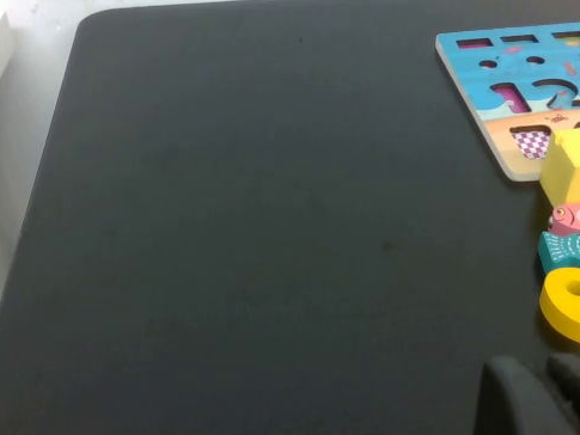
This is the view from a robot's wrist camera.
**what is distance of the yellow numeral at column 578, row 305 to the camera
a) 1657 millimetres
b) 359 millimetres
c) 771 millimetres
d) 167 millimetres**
b

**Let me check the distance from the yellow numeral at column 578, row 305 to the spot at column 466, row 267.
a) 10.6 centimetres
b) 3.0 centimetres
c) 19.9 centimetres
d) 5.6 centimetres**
d

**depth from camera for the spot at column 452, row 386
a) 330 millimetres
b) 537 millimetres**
a

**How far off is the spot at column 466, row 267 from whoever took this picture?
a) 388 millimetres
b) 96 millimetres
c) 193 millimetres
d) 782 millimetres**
a

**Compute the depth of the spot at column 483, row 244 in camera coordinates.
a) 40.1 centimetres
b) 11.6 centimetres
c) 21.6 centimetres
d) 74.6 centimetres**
a

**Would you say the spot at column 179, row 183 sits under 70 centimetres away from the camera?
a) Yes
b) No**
a

